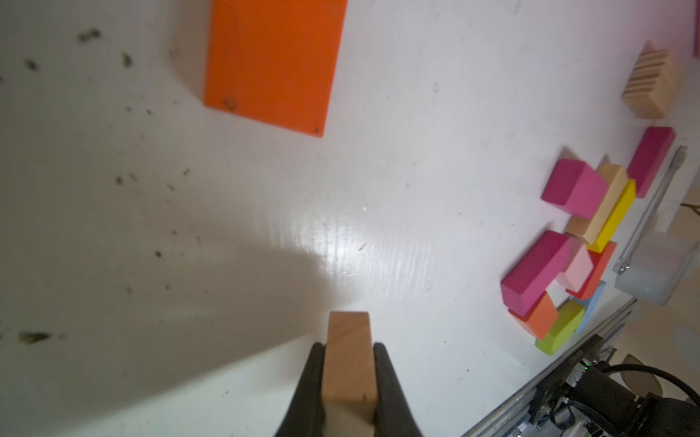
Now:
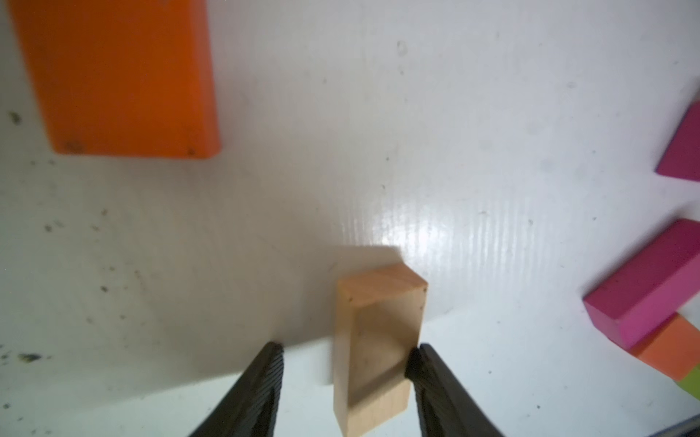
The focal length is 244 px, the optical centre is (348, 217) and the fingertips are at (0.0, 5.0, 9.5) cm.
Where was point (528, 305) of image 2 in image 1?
[472, 286]
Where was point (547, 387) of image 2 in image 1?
[473, 353]
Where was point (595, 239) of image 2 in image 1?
[511, 239]
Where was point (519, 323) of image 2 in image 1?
[466, 301]
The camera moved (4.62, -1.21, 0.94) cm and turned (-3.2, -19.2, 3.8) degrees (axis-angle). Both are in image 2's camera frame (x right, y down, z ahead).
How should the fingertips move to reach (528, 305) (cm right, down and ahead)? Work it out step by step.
In image 1: (472, 286)
Lens distortion: small
With the camera's turn undone = (472, 286) rotated by (3.2, 19.2, -3.8) degrees = (604, 275)
Disparity in x = 604 - 528 = 76 px
Pixels from centre = 604 - 348 = 256 px
Depth = (focal length * move right - pixels from centre * move ahead) / disparity = (244 * 4.62 - 256 * 0.94) / 76 = (1127.28 - 240.64) / 76 = 886.64 / 76 = 11.7 cm
Right of the camera: about 8.6 cm
Down from the camera: about 4.0 cm
Offset = (right, down, depth) - fingertips = (8.6, 4.0, 11.7) - (0.0, 5.0, 9.5) = (8.6, -1.0, 2.2) cm
If I closed now, would that point be between the fingertips? no
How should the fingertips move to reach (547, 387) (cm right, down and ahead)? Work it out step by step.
In image 1: (473, 353)
Lens distortion: small
With the camera's turn undone = (473, 353) rotated by (3.2, 19.2, -3.8) degrees = (608, 358)
Disparity in x = 608 - 547 = 61 px
Pixels from centre = 608 - 348 = 260 px
Depth = (focal length * move right - pixels from centre * move ahead) / disparity = (244 * 4.62 - 260 * 0.94) / 61 = (1127.28 - 244.4) / 61 = 882.88 / 61 = 14.5 cm
Right of the camera: about 11.9 cm
Down from the camera: about 9.5 cm
Offset = (right, down, depth) - fingertips = (11.9, 9.5, 14.5) - (0.0, 5.0, 9.5) = (11.9, 4.5, 5.0) cm
If I closed now, would that point be between the fingertips? no
